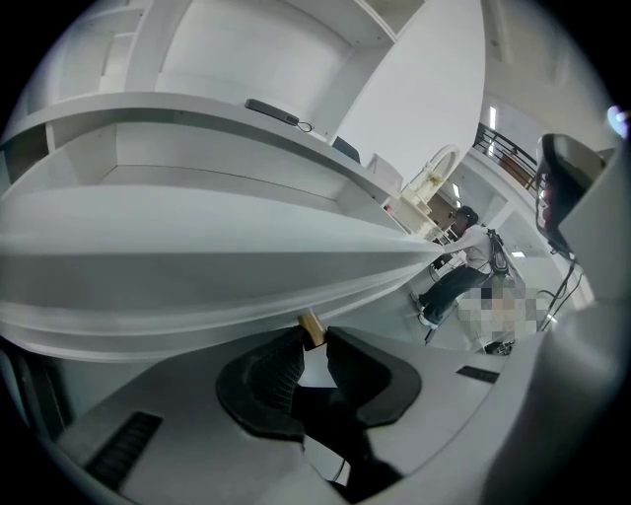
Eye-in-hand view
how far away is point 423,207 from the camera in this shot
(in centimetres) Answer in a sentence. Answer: Relative to the camera, point 423,207 sits at a depth of 150.1 centimetres.
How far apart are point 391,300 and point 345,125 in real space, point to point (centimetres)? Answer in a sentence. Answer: Point 391,300 and point 345,125 sit about 142.6 centimetres from each other.
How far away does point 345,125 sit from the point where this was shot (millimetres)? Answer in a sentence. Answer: In this image, the depth of point 345,125 is roughly 665 millimetres.
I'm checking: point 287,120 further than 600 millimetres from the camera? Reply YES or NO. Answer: NO
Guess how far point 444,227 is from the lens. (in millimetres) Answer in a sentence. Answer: The depth of point 444,227 is 5395 millimetres.
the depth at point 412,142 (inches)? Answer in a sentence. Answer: The z-distance from the camera to point 412,142 is 35.3 inches.
